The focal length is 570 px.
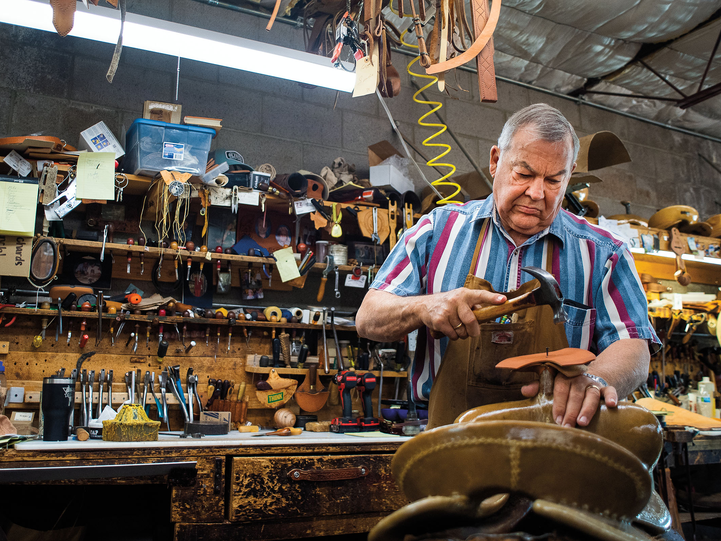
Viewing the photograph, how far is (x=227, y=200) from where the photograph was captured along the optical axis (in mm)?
2993

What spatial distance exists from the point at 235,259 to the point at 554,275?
2100mm

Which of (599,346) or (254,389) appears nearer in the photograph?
(599,346)

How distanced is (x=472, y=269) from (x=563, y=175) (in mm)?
287

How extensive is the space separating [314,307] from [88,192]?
1.38 meters

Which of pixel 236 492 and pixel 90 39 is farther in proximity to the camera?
pixel 90 39

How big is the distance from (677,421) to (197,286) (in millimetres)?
2812

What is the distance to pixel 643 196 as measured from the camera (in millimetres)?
5008

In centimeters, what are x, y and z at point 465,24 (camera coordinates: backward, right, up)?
(-185, 35, 81)

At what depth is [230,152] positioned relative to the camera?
126 inches

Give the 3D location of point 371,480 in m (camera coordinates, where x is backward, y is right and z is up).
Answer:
(-2.04, 0.04, -0.76)

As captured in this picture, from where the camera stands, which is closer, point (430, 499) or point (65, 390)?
point (430, 499)

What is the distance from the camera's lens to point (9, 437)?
6.16 feet

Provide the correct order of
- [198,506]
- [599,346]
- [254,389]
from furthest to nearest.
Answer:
1. [254,389]
2. [198,506]
3. [599,346]

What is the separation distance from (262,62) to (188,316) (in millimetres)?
1344

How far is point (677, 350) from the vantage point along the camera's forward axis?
453 cm

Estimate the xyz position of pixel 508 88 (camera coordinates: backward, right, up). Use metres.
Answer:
(-4.51, 1.19, 1.46)

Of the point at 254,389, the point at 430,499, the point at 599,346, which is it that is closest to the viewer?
the point at 430,499

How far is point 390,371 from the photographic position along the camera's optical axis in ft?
11.0

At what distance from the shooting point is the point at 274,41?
147 inches

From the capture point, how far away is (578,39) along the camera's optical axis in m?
3.70

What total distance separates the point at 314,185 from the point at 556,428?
2.86m

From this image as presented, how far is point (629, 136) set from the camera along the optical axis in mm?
5103
